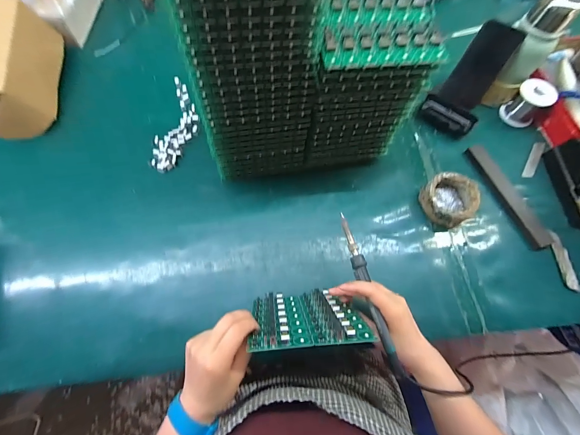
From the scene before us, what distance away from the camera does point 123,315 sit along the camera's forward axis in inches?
16.05

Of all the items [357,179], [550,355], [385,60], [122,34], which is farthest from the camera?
[550,355]

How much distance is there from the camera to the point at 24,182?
483 mm

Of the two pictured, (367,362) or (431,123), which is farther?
(431,123)

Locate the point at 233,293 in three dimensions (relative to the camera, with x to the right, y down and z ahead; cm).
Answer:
(-8.6, 11.4, 43.4)

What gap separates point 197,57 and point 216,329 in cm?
29.8

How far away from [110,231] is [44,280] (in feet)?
0.355

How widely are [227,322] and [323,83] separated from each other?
30.2 cm

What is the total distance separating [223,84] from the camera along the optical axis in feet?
1.131

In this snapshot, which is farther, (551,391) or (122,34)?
(551,391)

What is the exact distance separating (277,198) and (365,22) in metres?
0.282

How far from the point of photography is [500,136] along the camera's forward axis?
0.573m

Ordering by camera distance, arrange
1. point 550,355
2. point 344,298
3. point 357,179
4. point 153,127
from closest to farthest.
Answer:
point 344,298
point 357,179
point 153,127
point 550,355

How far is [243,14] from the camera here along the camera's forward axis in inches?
10.91

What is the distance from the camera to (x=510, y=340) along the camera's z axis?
2.249ft

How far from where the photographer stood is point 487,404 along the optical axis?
2.390 feet

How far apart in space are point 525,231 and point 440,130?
0.765ft

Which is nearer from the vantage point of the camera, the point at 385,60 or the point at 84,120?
the point at 385,60

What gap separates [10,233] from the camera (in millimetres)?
443

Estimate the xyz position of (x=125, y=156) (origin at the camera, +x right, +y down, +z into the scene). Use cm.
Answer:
(-31.4, -11.7, 54.3)

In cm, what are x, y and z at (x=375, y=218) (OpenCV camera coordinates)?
(14.8, 0.3, 49.9)

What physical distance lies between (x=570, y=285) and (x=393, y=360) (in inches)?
13.62

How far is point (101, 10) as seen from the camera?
26.44 inches
